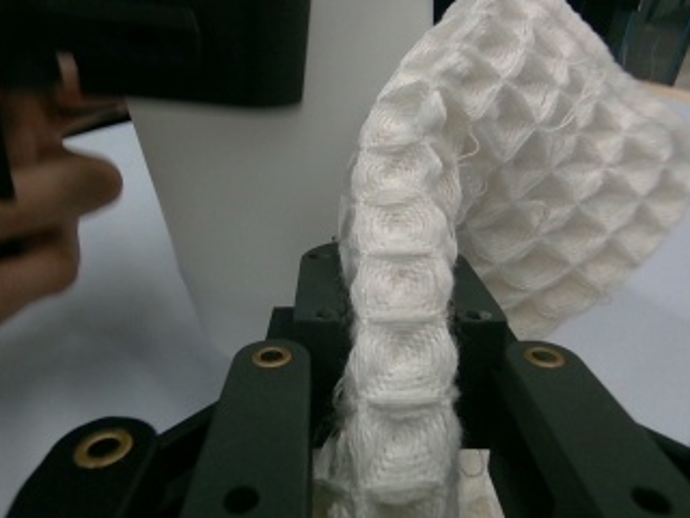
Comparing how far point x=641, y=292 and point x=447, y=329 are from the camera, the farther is point x=641, y=292.
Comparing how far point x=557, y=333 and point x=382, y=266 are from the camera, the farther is point x=557, y=333.
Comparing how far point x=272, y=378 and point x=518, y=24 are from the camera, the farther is point x=518, y=24.
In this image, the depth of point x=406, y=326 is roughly 7 centimeters.
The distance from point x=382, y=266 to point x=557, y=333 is 15 centimeters.
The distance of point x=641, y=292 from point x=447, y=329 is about 18 centimeters.
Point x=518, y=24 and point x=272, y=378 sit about 8 centimeters from each other.
